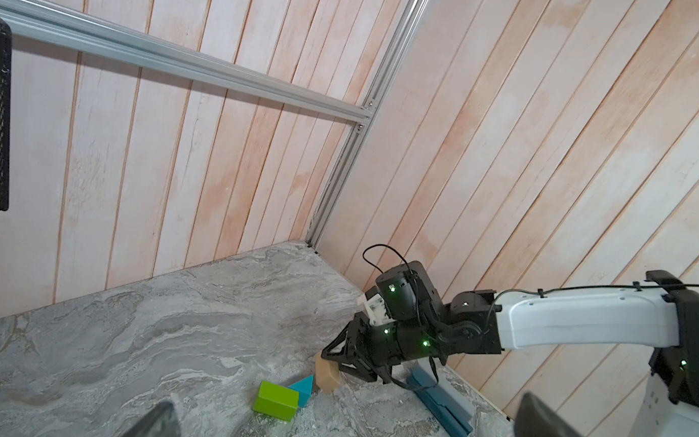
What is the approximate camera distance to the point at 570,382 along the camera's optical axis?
0.762 m

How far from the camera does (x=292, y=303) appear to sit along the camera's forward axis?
0.723m

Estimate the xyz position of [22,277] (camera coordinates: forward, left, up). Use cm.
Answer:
(43.4, 42.2, -7.1)

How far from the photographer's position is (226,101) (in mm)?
564

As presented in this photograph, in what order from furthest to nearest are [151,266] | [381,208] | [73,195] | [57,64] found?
1. [381,208]
2. [151,266]
3. [73,195]
4. [57,64]

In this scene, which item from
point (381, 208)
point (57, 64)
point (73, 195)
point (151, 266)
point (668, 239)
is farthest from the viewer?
point (381, 208)

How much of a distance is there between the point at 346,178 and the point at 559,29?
0.568m

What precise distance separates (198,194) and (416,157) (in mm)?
523

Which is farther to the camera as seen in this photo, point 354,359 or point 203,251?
point 203,251

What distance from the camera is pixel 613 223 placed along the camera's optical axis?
27.38 inches

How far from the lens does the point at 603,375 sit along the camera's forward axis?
2.398 ft

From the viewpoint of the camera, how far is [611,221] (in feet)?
2.285

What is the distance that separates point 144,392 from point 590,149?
876 mm

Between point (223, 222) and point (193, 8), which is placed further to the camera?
point (223, 222)

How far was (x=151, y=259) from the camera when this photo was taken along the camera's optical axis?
591mm

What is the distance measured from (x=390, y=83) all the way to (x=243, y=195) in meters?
0.464

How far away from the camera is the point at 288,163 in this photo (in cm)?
77.2

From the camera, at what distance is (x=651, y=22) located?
638 mm

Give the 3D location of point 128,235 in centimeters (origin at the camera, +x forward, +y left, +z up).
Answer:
(53.2, 34.7, -2.6)

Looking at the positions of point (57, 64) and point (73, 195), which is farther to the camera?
point (73, 195)

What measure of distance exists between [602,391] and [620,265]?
10.17 inches

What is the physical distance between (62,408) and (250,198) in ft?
1.415

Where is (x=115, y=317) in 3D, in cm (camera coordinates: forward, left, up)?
(51.3, 35.4, -14.0)
